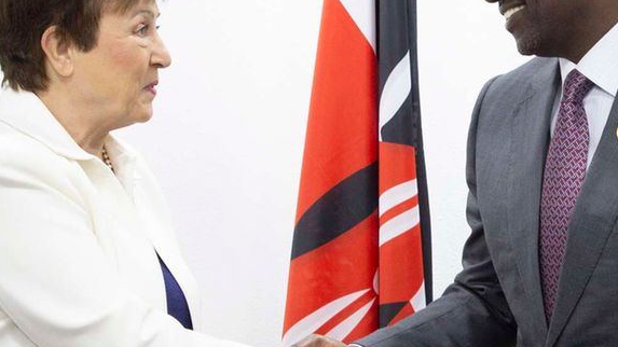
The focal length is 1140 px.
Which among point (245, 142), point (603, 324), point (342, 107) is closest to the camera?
point (603, 324)

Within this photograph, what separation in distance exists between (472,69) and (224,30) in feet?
2.49

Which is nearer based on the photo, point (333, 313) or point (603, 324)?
point (603, 324)

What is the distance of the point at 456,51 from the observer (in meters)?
3.45

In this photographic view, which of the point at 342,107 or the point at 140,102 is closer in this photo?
the point at 140,102

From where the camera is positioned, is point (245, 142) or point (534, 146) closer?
point (534, 146)

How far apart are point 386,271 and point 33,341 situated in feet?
3.99

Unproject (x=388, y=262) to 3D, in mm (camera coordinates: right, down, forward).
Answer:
(201, 223, 2858)

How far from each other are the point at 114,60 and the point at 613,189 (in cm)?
87

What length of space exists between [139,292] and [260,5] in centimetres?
166

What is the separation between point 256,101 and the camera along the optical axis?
136 inches

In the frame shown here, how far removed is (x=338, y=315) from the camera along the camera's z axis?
9.54 feet

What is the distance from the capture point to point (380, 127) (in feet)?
9.42

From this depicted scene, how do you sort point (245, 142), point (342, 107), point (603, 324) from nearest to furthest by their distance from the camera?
point (603, 324), point (342, 107), point (245, 142)

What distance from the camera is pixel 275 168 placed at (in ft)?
11.4

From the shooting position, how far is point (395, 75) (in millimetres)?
2868

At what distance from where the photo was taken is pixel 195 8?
11.1 feet

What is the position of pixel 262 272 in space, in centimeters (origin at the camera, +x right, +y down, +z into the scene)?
(-14, 30, 346)

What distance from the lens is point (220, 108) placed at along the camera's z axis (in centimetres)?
342

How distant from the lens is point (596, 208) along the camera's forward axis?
1737 mm

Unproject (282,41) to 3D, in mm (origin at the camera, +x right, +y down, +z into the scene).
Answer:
(-82, -402, 3463)

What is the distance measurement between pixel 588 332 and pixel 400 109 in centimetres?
120

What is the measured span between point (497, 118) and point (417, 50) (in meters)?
1.22
